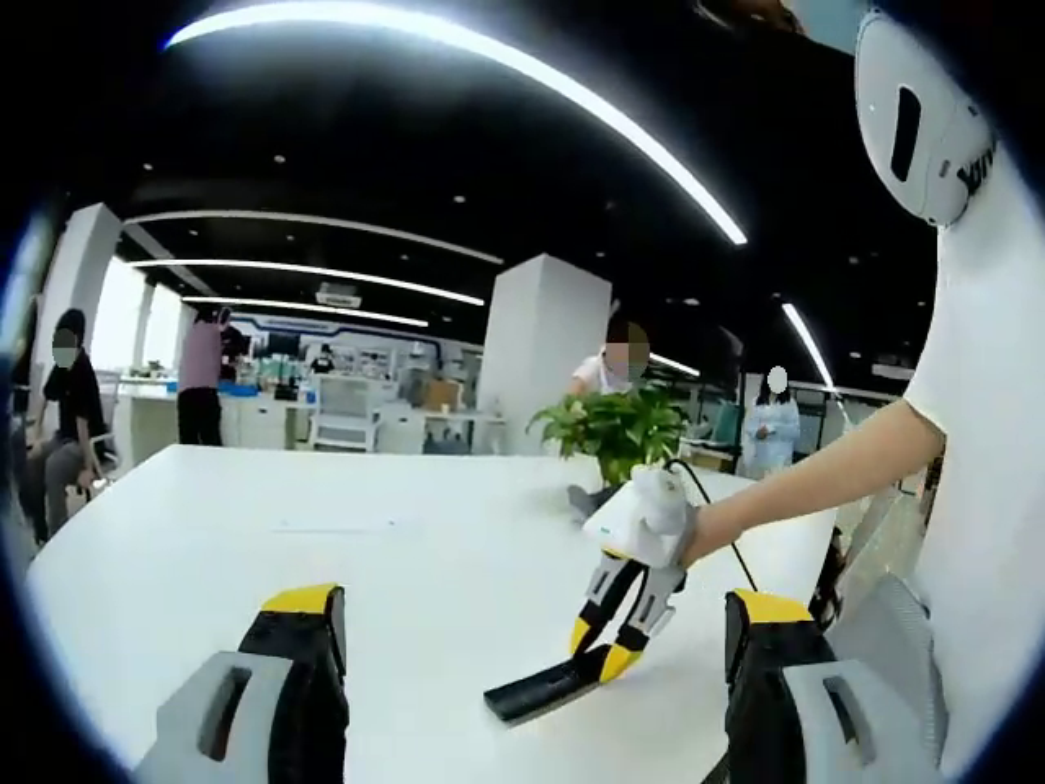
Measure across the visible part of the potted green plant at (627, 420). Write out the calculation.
True size ≈ 30.3 cm
Edges: (563, 456), (669, 398)
Size in pixels = √((669 - 563)² + (456 - 398)²) = 121 px
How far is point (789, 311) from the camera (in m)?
2.62
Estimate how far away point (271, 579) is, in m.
0.30
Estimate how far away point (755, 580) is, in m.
0.47
